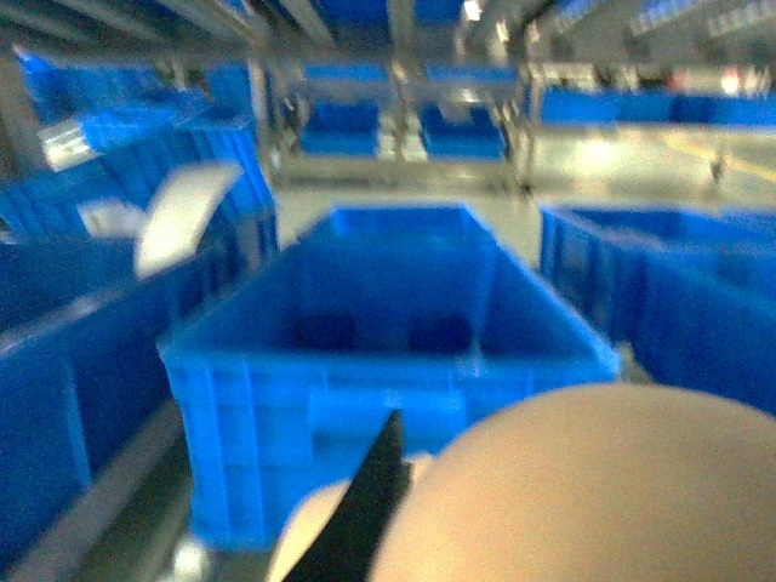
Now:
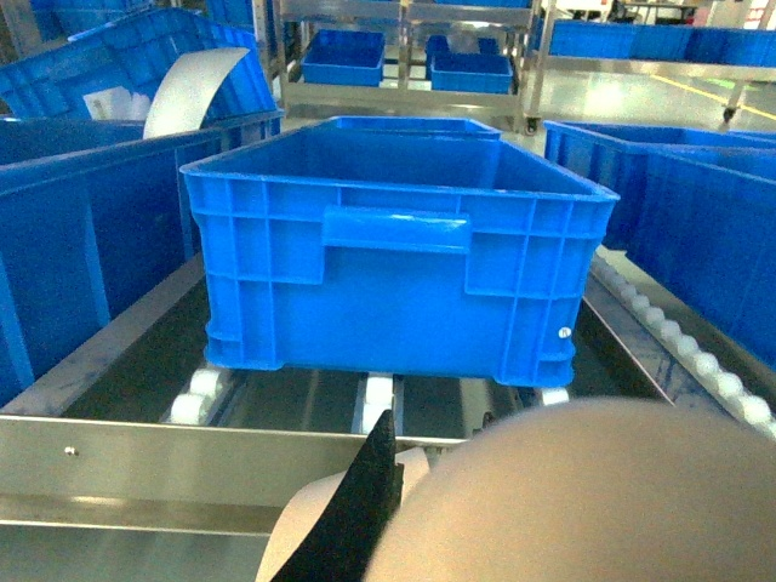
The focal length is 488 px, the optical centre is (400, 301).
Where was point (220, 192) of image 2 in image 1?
[201, 381]
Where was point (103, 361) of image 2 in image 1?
[77, 548]
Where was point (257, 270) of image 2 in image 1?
[243, 455]
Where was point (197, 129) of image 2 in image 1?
[190, 251]
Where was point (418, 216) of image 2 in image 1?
[410, 401]
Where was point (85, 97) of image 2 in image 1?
[82, 214]
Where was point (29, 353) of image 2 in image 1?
out of view
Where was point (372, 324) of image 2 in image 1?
hidden
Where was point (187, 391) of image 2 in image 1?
[171, 572]
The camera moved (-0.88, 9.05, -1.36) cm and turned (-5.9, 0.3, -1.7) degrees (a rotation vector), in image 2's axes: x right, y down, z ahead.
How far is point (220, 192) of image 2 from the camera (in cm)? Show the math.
In image 1: (201, 381)
Lens distortion: small
Corrected for the turn = (201, 381) rotated by (5.9, -0.3, 1.7) degrees = (199, 324)
Parallax in y = 324 - 192 = 132 px
Pixels from centre = 324 - 301 = 23 px
Depth = (focal length * move down - pixels from centre * move ahead) / parallax = (488 * 9.05 - 23 * (-1.36)) / 132 = (4416.4 - (-31.28)) / 132 = 4447.68 / 132 = 33.7 cm
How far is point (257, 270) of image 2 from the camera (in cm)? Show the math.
In image 1: (243, 455)
Lens distortion: small
Corrected for the turn = (243, 455) rotated by (5.9, -0.3, 1.7) degrees = (241, 397)
Parallax in y = 397 - 270 = 127 px
Pixels from centre = 397 - 301 = 96 px
Depth = (focal length * move down - pixels from centre * move ahead) / parallax = (488 * 9.05 - 96 * (-1.36)) / 127 = (4416.4 - (-130.56)) / 127 = 4546.96 / 127 = 35.8 cm
